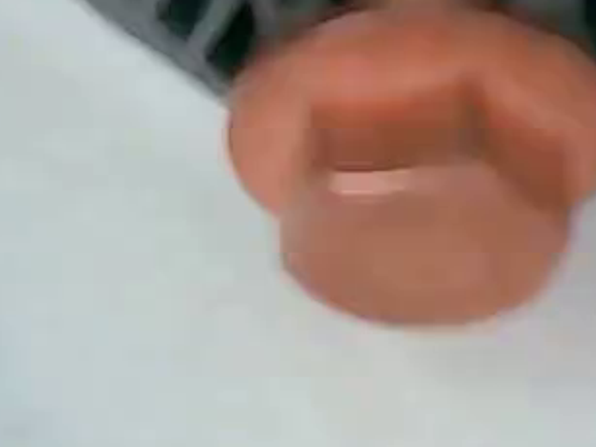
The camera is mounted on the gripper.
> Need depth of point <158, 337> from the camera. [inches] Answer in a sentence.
Point <158, 337> lies at roughly 5.8 inches from the camera.
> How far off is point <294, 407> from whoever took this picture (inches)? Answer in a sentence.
The image puts point <294, 407> at a depth of 6.0 inches.
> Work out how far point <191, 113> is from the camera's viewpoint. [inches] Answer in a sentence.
Point <191, 113> is at a depth of 5.5 inches.
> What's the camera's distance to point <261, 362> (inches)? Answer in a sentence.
Point <261, 362> lies at roughly 5.9 inches from the camera.
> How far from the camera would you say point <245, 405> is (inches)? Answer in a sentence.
The distance between the lens and point <245, 405> is 6.0 inches.
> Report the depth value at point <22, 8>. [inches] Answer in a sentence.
Relative to the camera, point <22, 8> sits at a depth of 5.3 inches.
